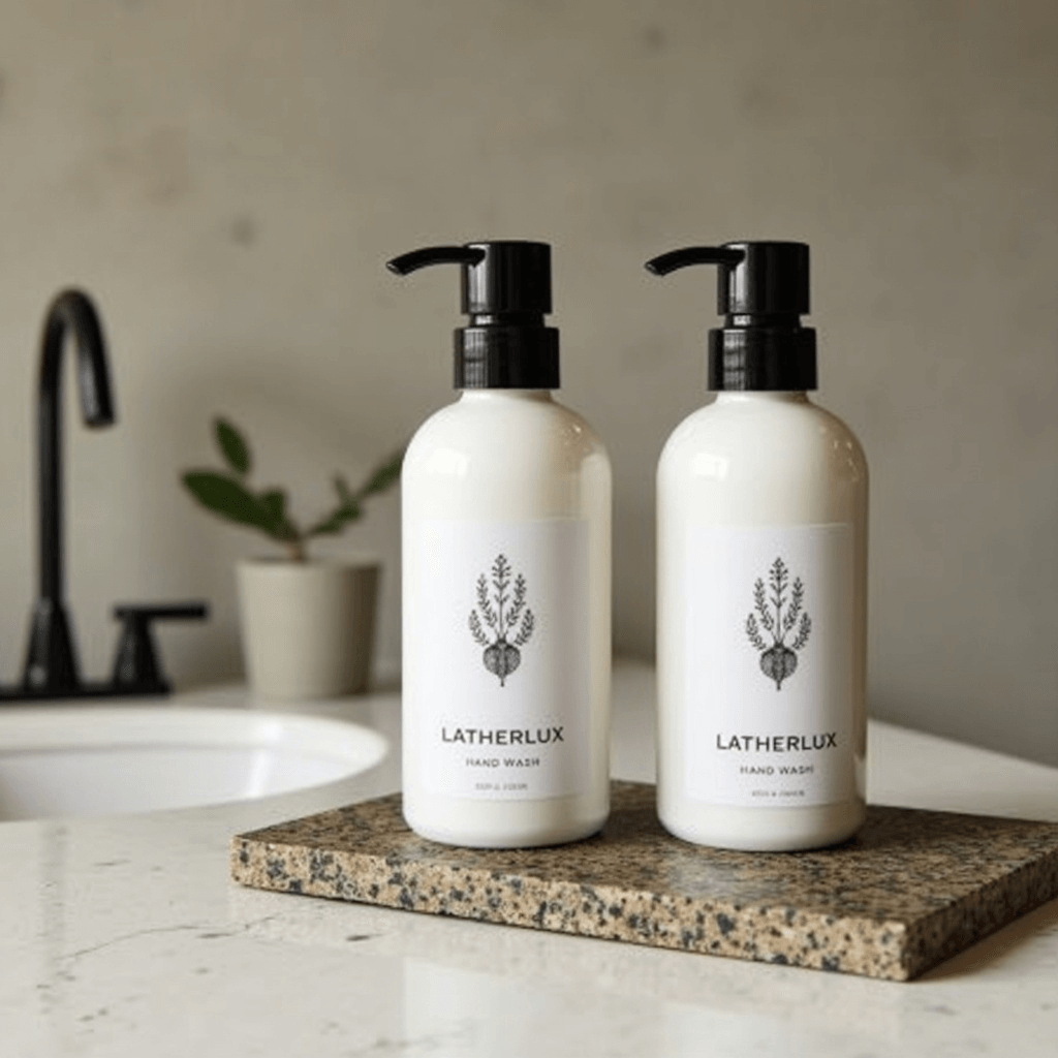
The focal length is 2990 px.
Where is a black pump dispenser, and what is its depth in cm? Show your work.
Position in the image: (498, 312)
Edge pixels: (469, 243), (532, 389)
Apparent span = √((532 − 469)² + (389 − 243)²) = 159 px
Real span ≈ 5.4 cm
Depth = focal length × real span / apparent span = 2990 × 5.4 / 159 = 101.5 cm
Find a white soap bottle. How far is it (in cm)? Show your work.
Position in the image: (761, 581)
Edge pixels: (757, 243), (766, 847)
Apparent span = √((766 − 757)² + (847 − 243)²) = 604 px
Real span ≈ 20.2 cm
Depth = focal length × real span / apparent span = 2990 × 20.2 / 604 = 100.0 cm
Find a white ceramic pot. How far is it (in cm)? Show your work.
Position in the image: (308, 626)
Edge pixels: (306, 562), (309, 697)
Apparent span = √((309 − 306)² + (697 − 562)²) = 135 px
Real span ≈ 7.2 cm
Depth = focal length × real span / apparent span = 2990 × 7.2 / 135 = 159.5 cm
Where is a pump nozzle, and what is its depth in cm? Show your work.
Position in the image: (756, 314)
Edge pixels: (727, 243), (786, 389)
Apparent span = √((786 − 727)² + (389 − 243)²) = 157 px
Real span ≈ 5.3 cm
Depth = focal length × real span / apparent span = 2990 × 5.3 / 157 = 100.9 cm
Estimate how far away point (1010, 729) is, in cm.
185.3
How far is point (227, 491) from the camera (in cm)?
159.7
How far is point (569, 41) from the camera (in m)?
1.742
